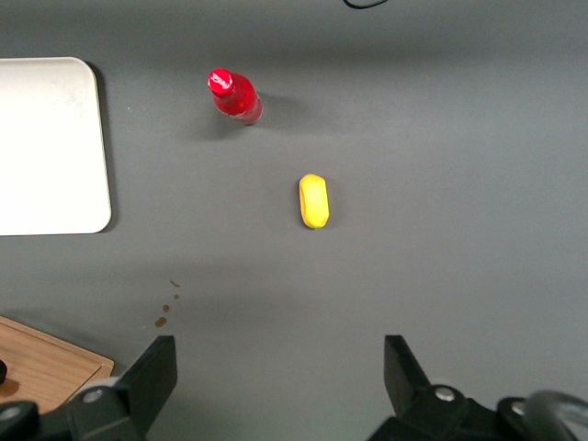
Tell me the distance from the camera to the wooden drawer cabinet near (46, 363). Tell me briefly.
Somewhere near 54.5 cm.
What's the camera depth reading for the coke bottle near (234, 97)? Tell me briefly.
Approximately 38.8 cm.
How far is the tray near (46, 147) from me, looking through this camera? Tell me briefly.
Around 55.0 cm.
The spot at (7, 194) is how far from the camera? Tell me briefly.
Estimated at 56.1 cm.
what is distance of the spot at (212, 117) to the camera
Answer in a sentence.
The spot at (212, 117) sits about 54.5 cm away.
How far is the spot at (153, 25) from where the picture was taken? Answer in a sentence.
That's 52.3 cm.
